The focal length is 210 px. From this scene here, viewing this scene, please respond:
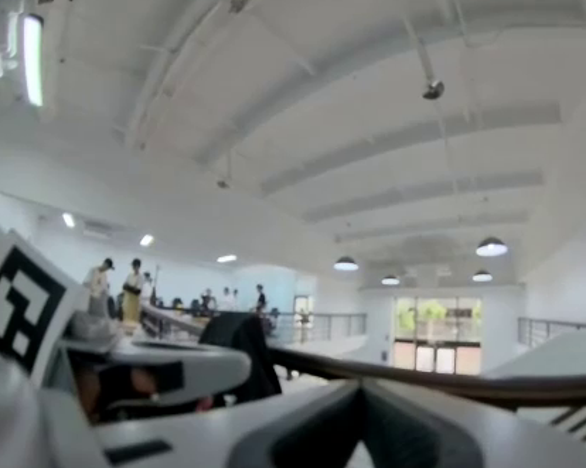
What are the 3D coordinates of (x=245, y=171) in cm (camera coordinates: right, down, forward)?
(-93.6, -120.8, 433.2)

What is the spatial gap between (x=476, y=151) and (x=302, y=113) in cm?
260.7

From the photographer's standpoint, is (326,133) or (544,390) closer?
(544,390)

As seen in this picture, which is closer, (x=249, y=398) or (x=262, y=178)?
(x=249, y=398)

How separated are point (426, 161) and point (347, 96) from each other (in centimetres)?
165.0

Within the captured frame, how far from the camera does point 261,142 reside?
3548 mm

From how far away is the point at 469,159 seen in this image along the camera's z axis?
260.0cm

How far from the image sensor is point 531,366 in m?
0.73

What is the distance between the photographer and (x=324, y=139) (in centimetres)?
329.3

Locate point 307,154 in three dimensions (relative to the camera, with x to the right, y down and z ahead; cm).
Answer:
(21.2, -135.5, 369.0)

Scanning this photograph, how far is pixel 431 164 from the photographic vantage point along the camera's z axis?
9.949 feet

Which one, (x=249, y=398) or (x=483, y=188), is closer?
(x=249, y=398)

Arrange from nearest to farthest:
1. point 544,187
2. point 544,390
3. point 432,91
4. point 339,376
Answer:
1. point 544,390
2. point 339,376
3. point 432,91
4. point 544,187

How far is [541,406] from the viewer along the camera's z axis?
0.493ft

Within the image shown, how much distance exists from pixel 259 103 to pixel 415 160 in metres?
2.44

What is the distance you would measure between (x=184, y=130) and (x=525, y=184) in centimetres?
556.4

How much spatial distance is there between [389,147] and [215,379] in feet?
11.39

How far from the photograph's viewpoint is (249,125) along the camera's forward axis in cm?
310.7

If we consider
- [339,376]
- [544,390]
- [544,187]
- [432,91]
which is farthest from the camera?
[544,187]

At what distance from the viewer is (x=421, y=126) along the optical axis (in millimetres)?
2593

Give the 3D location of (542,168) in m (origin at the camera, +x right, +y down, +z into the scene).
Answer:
(3.875, -1.391, 1.993)

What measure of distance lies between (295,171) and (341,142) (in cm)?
117.7

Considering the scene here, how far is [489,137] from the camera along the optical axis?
2.13 m
